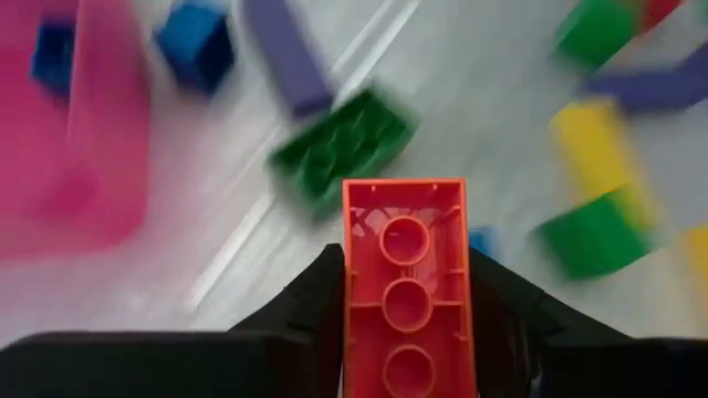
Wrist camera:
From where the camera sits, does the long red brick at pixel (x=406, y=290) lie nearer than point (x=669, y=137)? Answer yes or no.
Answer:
Yes.
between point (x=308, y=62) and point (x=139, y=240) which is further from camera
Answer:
Point (x=308, y=62).
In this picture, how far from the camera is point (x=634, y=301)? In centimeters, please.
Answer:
17.8 centimeters.
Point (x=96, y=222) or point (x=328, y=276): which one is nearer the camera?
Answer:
Point (x=328, y=276).
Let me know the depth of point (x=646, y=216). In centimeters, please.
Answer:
17.9 centimeters.
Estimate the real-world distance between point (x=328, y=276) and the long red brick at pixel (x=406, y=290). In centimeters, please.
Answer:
2.1 centimeters.
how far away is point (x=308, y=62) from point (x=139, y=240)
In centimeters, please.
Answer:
11.3 centimeters.
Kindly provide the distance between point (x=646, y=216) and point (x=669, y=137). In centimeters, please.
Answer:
7.5 centimeters.
